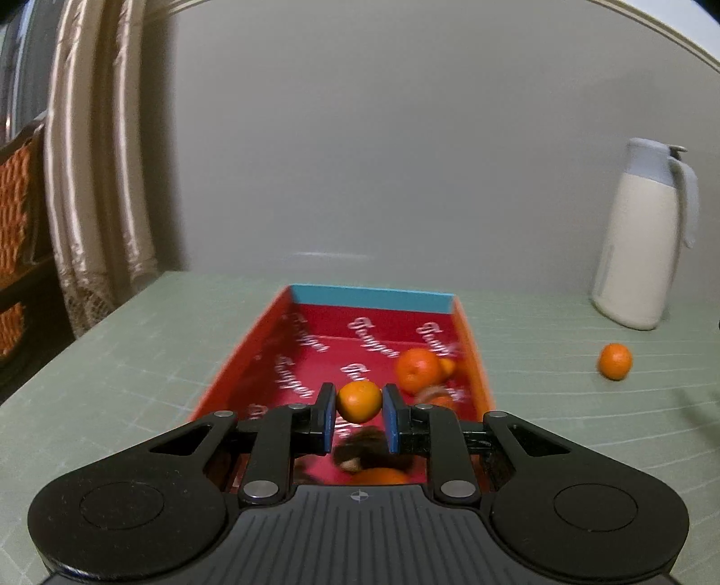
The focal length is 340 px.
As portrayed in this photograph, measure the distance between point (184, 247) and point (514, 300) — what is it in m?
0.578

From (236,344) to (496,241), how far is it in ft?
1.295

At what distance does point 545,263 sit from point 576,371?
0.241 metres

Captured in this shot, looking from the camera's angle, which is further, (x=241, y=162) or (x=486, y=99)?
(x=241, y=162)

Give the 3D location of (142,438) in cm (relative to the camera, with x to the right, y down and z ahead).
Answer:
(-16.6, 9.7, 20.1)

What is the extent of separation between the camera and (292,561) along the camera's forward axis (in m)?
0.041

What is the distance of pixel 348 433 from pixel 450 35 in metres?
0.521

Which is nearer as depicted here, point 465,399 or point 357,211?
point 465,399

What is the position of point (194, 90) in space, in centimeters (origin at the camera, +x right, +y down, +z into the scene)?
(-28.7, -38.0, 42.8)

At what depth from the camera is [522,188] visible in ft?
1.424

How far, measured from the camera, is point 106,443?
0.188m

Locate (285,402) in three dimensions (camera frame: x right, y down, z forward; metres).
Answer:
(-0.060, 0.072, 0.253)

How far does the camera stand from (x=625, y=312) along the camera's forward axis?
0.357 m

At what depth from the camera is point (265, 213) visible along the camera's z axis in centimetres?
51.4

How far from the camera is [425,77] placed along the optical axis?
1.269 feet

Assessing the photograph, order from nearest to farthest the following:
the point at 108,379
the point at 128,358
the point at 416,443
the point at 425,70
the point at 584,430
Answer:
the point at 416,443 → the point at 584,430 → the point at 108,379 → the point at 128,358 → the point at 425,70

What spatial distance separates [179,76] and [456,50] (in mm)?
464

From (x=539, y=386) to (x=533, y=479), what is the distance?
253 millimetres

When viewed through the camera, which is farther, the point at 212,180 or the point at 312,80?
the point at 212,180

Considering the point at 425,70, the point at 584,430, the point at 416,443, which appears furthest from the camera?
the point at 425,70

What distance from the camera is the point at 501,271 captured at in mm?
493

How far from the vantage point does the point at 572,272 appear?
46.9cm

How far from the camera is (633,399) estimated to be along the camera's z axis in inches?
9.44
